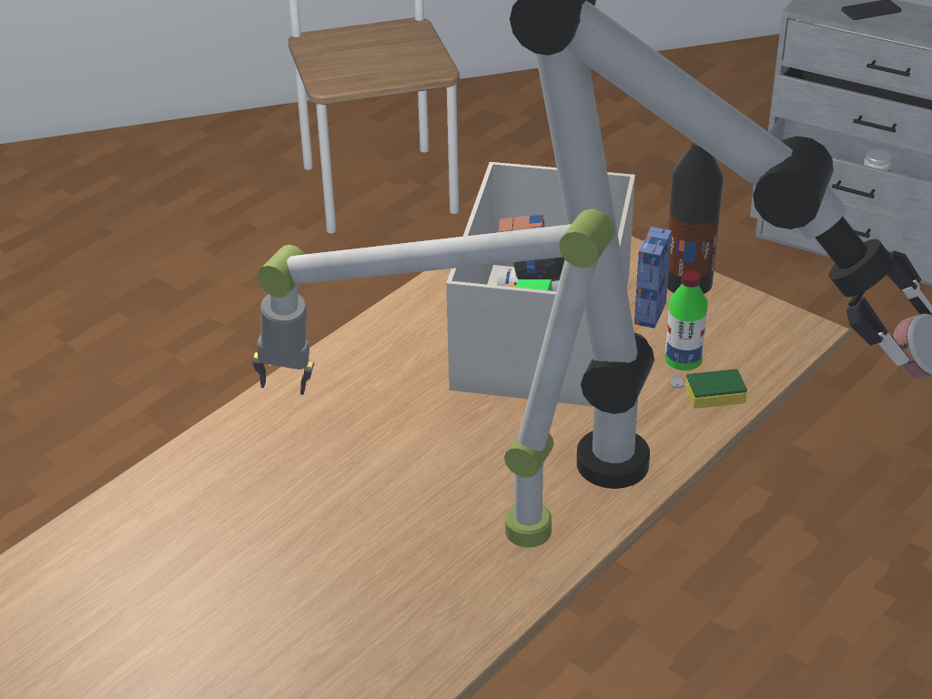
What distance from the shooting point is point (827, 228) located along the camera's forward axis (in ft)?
6.601

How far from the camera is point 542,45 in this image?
1982mm

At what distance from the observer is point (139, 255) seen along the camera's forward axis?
14.820ft

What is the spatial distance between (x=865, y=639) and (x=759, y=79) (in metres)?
2.541

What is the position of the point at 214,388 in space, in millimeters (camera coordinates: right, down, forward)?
(-657, 101, 4022)

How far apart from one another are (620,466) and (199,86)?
313.6 centimetres

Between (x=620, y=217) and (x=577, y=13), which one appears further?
(x=620, y=217)

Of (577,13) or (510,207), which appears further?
(510,207)

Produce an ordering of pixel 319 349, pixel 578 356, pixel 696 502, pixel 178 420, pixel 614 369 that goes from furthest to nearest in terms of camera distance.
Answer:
pixel 178 420 → pixel 696 502 → pixel 319 349 → pixel 578 356 → pixel 614 369

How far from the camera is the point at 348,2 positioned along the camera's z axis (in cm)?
507.0

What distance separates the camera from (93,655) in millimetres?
2137

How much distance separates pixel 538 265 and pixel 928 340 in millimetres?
790

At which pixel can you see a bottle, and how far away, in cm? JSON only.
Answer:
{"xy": [686, 324], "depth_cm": 255.8}

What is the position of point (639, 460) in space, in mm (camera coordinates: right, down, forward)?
(269, 172, 2388)

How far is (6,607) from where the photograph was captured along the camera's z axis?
87.05 inches

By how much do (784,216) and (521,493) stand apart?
0.561m

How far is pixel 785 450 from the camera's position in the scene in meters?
3.793

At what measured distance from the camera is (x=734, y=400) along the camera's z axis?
2536 millimetres
